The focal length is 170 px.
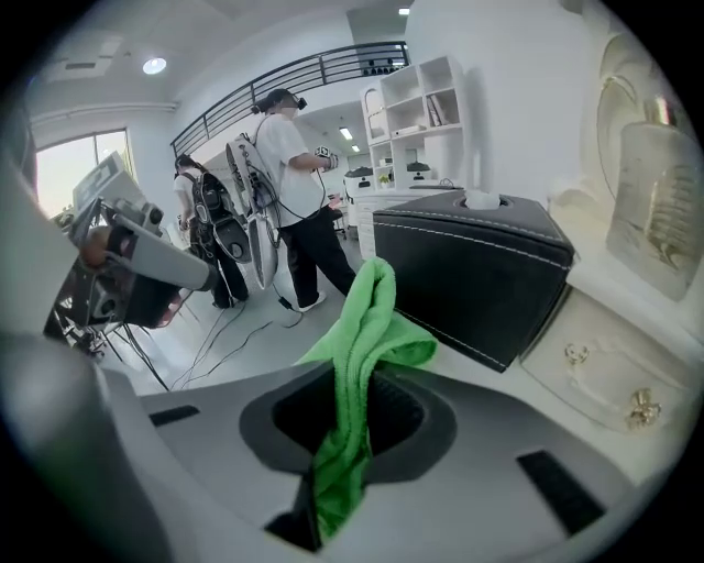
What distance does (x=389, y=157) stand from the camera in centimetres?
150.6

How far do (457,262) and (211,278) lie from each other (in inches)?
7.15

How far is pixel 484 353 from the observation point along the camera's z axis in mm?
91

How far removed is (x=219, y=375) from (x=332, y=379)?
141.0 centimetres

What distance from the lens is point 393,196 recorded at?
1291 mm

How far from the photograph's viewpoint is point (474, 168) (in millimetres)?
1049

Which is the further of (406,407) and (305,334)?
(305,334)

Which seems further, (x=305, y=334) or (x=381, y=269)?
(x=305, y=334)

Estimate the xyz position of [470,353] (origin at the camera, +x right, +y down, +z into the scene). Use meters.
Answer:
(0.088, 0.056, 0.100)

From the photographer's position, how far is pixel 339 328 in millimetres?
96

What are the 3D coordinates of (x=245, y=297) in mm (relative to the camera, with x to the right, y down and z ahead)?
(-1203, 224, 1710)

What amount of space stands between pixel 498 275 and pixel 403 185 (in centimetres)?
187.1

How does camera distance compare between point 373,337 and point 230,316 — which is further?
point 230,316

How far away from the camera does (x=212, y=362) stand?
1.002 meters

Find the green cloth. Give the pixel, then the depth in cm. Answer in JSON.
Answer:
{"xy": [358, 362], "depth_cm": 8.6}

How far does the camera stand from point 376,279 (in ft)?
0.337

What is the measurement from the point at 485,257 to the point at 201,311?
245.7 cm

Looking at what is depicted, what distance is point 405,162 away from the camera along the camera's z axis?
1474mm
